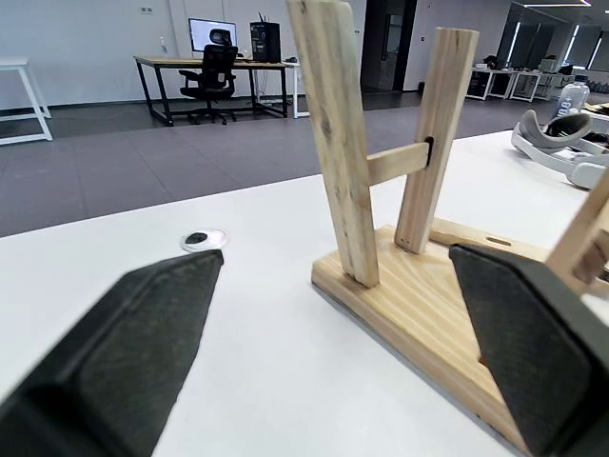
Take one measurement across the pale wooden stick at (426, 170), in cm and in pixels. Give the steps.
True size: about 18.2 cm
Endpoints: (409, 250), (458, 30)
Size in the image = sqrt((458 - 409)^2 + (250 - 30)^2) = 225 px
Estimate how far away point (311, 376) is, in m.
0.201
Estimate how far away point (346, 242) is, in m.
0.230
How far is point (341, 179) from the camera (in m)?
0.194
